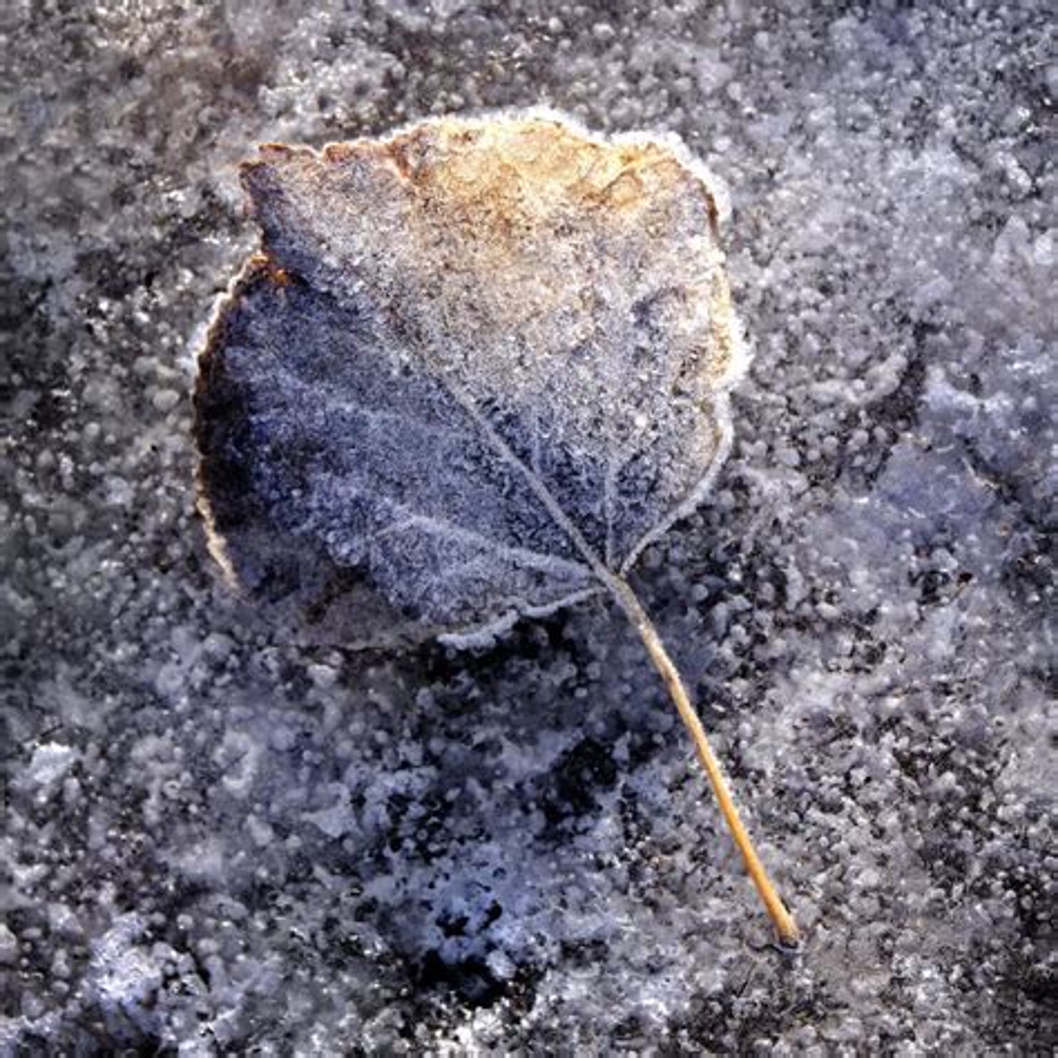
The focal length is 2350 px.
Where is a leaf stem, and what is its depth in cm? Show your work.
Location: (704, 757)
Endpoints: (610, 574), (793, 940)
Size in the image = √((793 − 610)² + (940 − 574)²) = 409 px
Physical size ≈ 3.7 cm
Distance from the camera = focal length × physical size / size in the image = 2350 × 3.7 / 409 = 21.3 cm
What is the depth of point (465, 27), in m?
0.23
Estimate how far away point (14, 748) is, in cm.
22.5
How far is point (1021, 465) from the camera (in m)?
0.23
